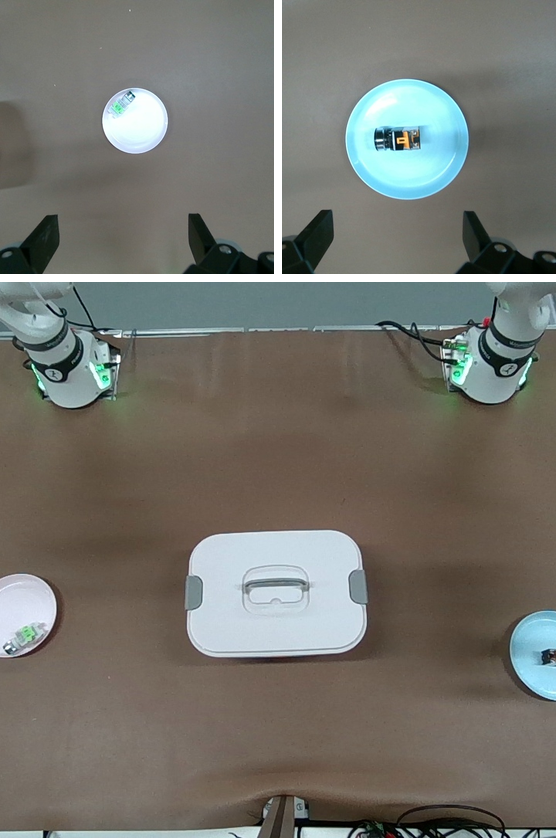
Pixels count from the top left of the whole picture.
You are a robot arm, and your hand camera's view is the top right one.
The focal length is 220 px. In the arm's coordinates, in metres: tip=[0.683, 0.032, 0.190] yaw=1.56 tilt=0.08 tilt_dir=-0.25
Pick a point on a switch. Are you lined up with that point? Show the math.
Switch: at (398, 140)
Spot straight below the gripper: (407, 159)
Offset right in the picture ≈ -0.010 m
Offset up in the picture ≈ 0.036 m
Picture right, in the arm's axes = (cos(yaw), sin(yaw)) = (cos(1.56), sin(1.56)) = (0.011, 1.000)
Picture up, in the arm's axes = (-sin(yaw), cos(yaw)) = (-1.000, 0.011)
Move = offset right · picture right + offset up · picture up = -0.010 · (0.011, 1.000) + 0.036 · (-1.000, 0.011) = (-0.036, -0.010) m
Target = tip + move = (0.683, 0.032) + (-0.036, -0.010) = (0.647, 0.022) m
Distance to move = √((-0.036)² + (-0.010)²) = 0.037 m
Lined up (within 0.02 m)? 0.037 ≥ 0.02, so no
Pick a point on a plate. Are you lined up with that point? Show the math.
Plate: at (444, 165)
Spot straight below the gripper: (407, 159)
Offset right in the picture ≈ 0.058 m
Offset up in the picture ≈ -0.011 m
Picture right, in the arm's axes = (cos(yaw), sin(yaw)) = (cos(1.56), sin(1.56)) = (0.011, 1.000)
Picture up, in the arm's axes = (-sin(yaw), cos(yaw)) = (-1.000, 0.011)
Move = offset right · picture right + offset up · picture up = 0.058 · (0.011, 1.000) + (-0.011) · (-1.000, 0.011) = (0.012, 0.058) m
Target = tip + move = (0.683, 0.032) + (0.012, 0.058) = (0.695, 0.090) m
Distance to move = √(0.012² + 0.058²) = 0.059 m
Lined up (within 0.02 m)? 0.059 ≥ 0.02, so no
